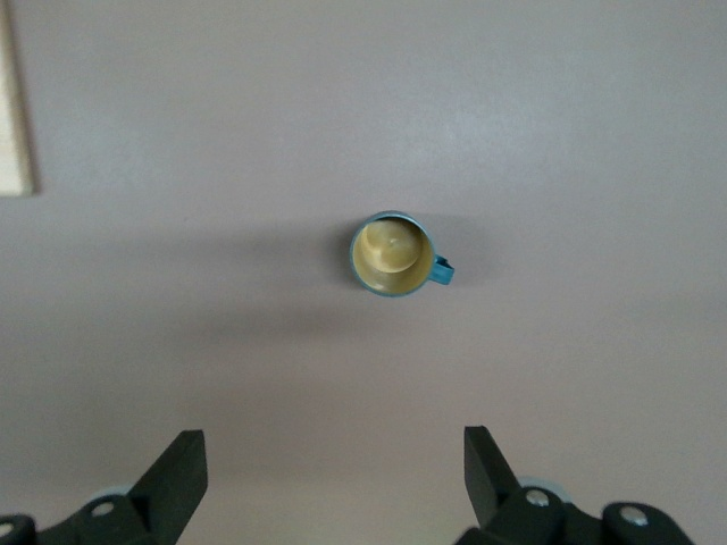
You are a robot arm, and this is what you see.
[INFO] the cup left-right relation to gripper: right
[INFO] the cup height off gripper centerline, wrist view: 1.6 inches up
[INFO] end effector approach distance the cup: 14.2 inches
